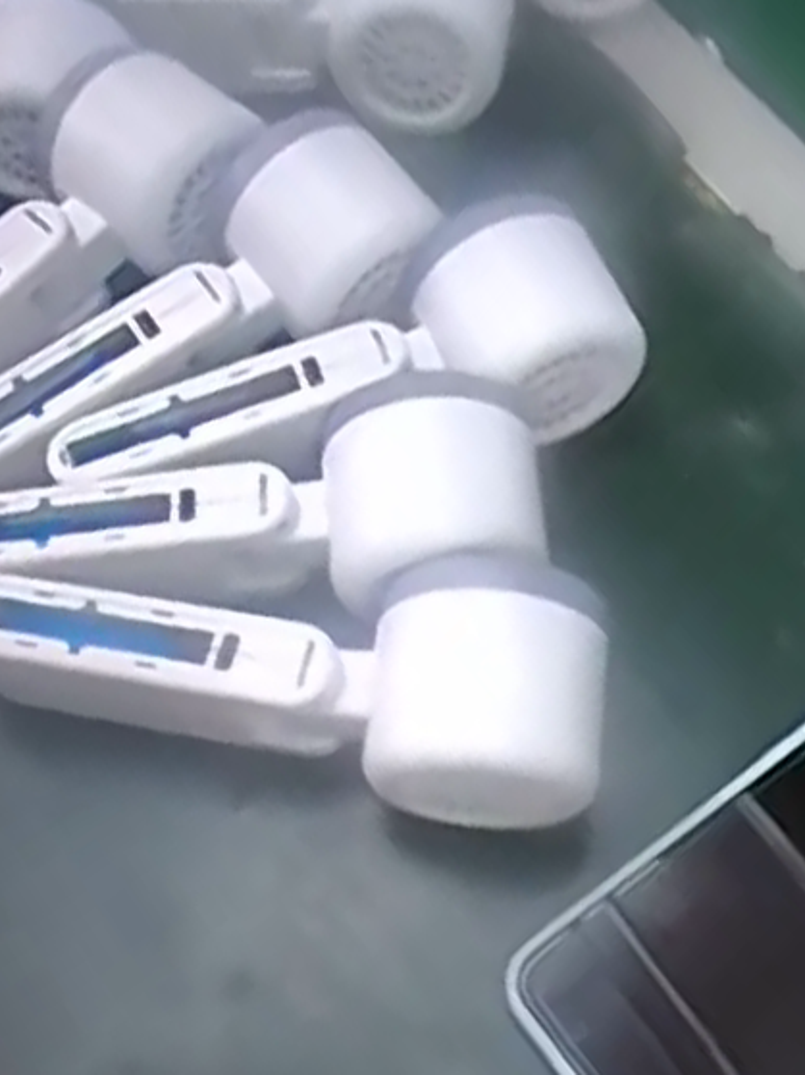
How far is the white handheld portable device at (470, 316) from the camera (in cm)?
37.7
